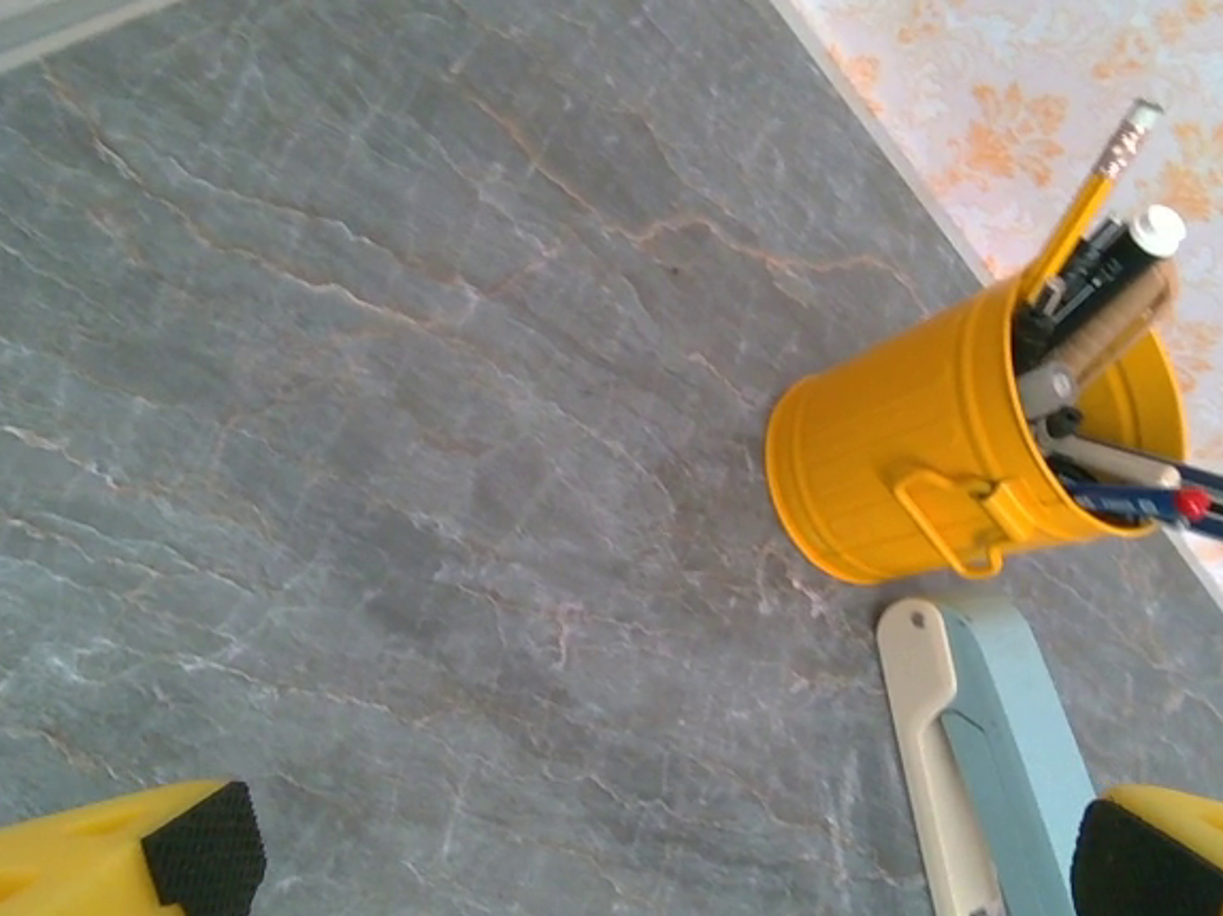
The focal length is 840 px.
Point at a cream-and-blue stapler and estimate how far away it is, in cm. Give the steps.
Pixel: (1000, 789)
Edge pixels: (914, 820), (1089, 782)
Span in the image = sqrt((1089 - 914)**2 + (820 - 782)**2) = 179 px
Real span ~ 6.6 cm
Depth = focal length * real span / span in the image = 840 * 6.6 / 179 = 31.0 cm
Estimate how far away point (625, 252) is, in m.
0.324
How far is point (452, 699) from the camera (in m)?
0.254
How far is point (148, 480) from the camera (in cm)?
22.5
